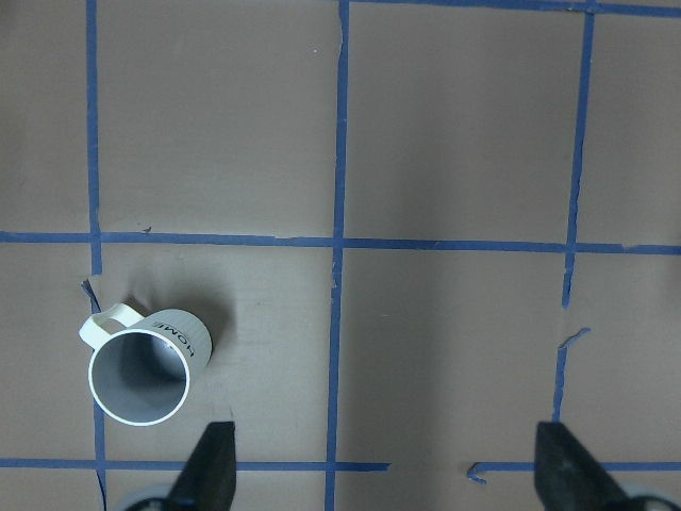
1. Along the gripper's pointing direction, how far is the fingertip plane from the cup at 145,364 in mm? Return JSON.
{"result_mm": 335}
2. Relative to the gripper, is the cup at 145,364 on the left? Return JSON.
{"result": true}
